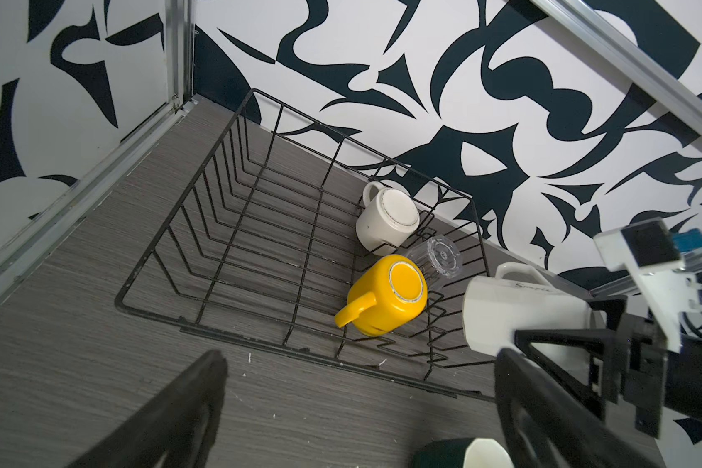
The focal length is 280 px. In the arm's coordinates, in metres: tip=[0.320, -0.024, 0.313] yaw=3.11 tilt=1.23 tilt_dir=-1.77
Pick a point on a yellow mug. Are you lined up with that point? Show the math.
Yellow mug: at (387, 297)
Where the gripper would land if lowered vertically: (233, 437)
Gap right in the picture ≈ 0.124 m
Gap up in the picture ≈ 0.120 m
Picture right, in the arm's axes = (cos(yaw), sin(yaw)) = (cos(3.11), sin(3.11)) = (-1.000, 0.032)
Picture up, in the arm's axes = (-sin(yaw), cos(yaw)) = (-0.032, -1.000)
Move = gap right × picture right + gap up × picture up = 0.124 × (-1.000, 0.032) + 0.120 × (-0.032, -1.000) = (-0.128, -0.116) m
New position = tip + move = (0.320, -0.024) + (-0.128, -0.116) = (0.192, -0.140) m
Length of the move = √((-0.128)² + (-0.116)²) = 0.173 m
Lined up (within 0.02 m)? 0.173 ≥ 0.02, so no
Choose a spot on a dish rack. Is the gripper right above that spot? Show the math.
Dish rack: at (254, 259)
Where the gripper would land if lowered vertically: (233, 437)
Gap right in the picture ≈ -0.025 m, after correcting for the viewing angle (in raw pixels, the point is right of the landing spot)
Gap up in the picture ≈ 0.191 m
Picture right, in the arm's axes = (cos(yaw), sin(yaw)) = (cos(3.11), sin(3.11)) = (-1.000, 0.032)
Picture up, in the arm's axes = (-sin(yaw), cos(yaw)) = (-0.032, -1.000)
Move = gap right × picture right + gap up × picture up = -0.025 × (-1.000, 0.032) + 0.191 × (-0.032, -1.000) = (0.019, -0.192) m
New position = tip + move = (0.320, -0.024) + (0.019, -0.192) = (0.339, -0.216) m
Length of the move = √(0.019² + (-0.192)²) = 0.193 m
Lined up (within 0.02 m)? 0.193 ≥ 0.02, so no
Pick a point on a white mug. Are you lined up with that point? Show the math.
White mug: at (387, 223)
Where the gripper would land if lowered vertically: (233, 437)
Gap right in the picture ≈ 0.144 m
Gap up in the picture ≈ 0.243 m
Picture right, in the arm's axes = (cos(yaw), sin(yaw)) = (cos(3.11), sin(3.11)) = (-1.000, 0.032)
Picture up, in the arm's axes = (-sin(yaw), cos(yaw)) = (-0.032, -1.000)
Move = gap right × picture right + gap up × picture up = 0.144 × (-1.000, 0.032) + 0.243 × (-0.032, -1.000) = (-0.152, -0.238) m
New position = tip + move = (0.320, -0.024) + (-0.152, -0.238) = (0.168, -0.262) m
Length of the move = √((-0.152)² + (-0.238)²) = 0.282 m
Lined up (within 0.02 m)? 0.282 ≥ 0.02, so no
